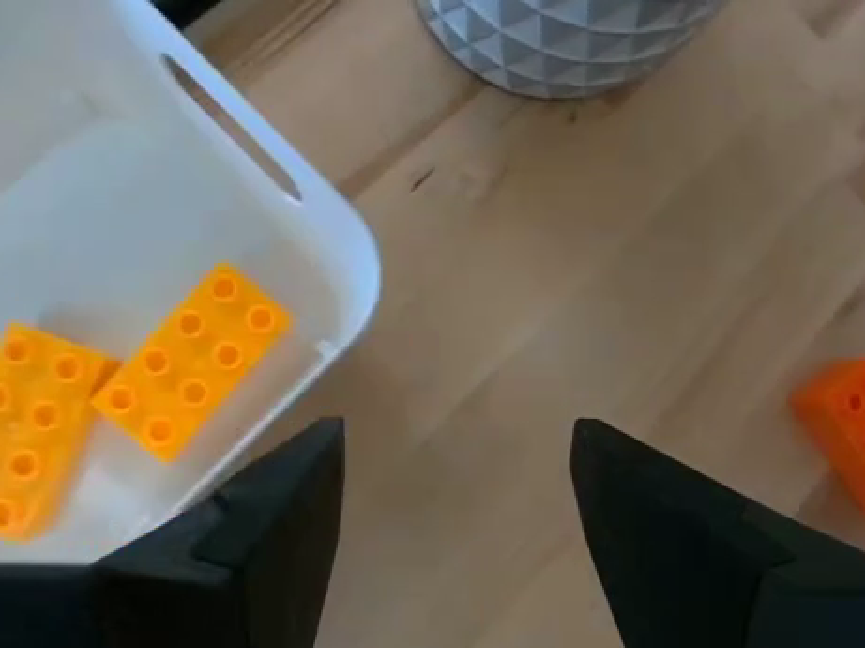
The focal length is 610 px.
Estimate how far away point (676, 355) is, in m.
0.26
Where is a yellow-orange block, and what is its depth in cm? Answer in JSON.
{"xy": [218, 331], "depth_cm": 20.4}
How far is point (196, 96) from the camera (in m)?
0.20
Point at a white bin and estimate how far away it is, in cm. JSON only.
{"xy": [44, 194], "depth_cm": 22.0}
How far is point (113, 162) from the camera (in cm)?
22.5
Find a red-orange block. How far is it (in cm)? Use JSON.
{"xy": [856, 416], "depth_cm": 24.4}
